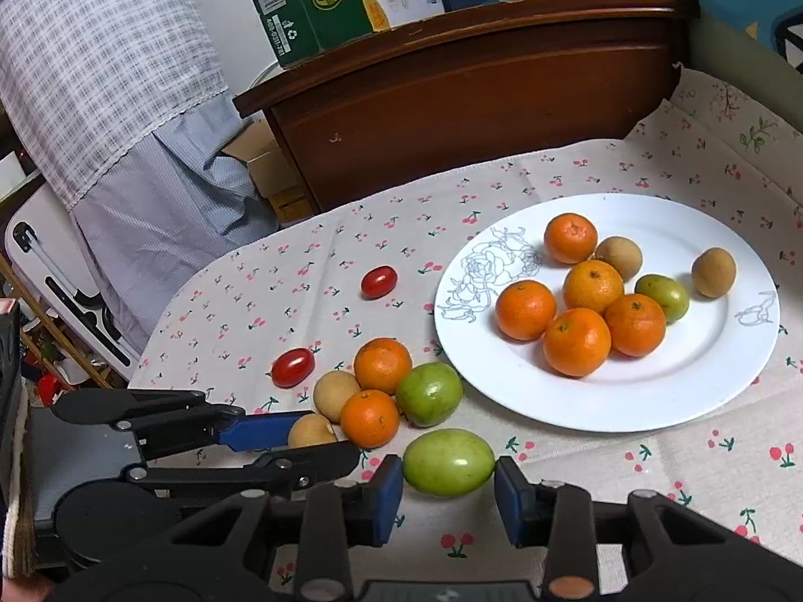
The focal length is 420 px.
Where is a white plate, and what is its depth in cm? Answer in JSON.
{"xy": [712, 354], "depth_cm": 18.1}
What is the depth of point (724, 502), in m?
0.141
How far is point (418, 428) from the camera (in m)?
0.215
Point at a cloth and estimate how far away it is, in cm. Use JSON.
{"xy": [797, 464], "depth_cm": 13.6}
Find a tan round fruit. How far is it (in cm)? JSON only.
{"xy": [336, 387], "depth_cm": 22.3}
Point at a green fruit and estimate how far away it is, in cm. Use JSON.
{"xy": [450, 462], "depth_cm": 14.1}
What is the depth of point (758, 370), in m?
0.160
